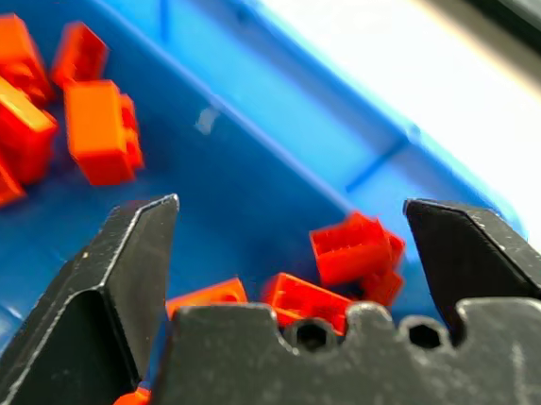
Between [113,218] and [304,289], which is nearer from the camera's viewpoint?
[113,218]

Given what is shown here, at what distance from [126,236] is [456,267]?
0.067 meters

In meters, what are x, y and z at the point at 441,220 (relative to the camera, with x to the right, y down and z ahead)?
(0.039, 0.004, 0.085)

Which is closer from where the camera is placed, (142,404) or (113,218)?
(113,218)

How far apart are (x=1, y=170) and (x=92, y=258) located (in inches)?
4.82

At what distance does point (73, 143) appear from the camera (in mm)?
148

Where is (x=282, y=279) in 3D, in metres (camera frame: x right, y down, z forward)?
(0.005, 0.031, 0.150)

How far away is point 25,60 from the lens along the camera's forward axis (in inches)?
6.13

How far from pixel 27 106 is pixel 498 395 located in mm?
177

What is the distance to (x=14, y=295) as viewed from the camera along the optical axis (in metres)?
0.152

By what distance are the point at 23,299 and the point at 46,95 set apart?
93 millimetres

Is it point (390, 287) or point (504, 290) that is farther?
point (390, 287)

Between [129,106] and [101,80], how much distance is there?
0.027 meters

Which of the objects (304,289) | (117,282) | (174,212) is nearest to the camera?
(117,282)

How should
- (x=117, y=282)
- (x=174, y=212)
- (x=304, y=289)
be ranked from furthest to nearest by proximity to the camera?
(x=304, y=289) → (x=174, y=212) → (x=117, y=282)

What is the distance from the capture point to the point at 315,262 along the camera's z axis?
6.91 inches

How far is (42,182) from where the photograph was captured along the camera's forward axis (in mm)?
167

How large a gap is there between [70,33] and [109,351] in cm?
16.9

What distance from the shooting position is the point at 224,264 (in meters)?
0.172

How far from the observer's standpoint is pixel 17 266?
6.12 inches

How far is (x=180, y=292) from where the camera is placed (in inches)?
6.55

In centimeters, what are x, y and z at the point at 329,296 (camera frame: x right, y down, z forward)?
(2.4, 3.9, 15.3)

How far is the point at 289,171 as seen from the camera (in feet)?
0.592
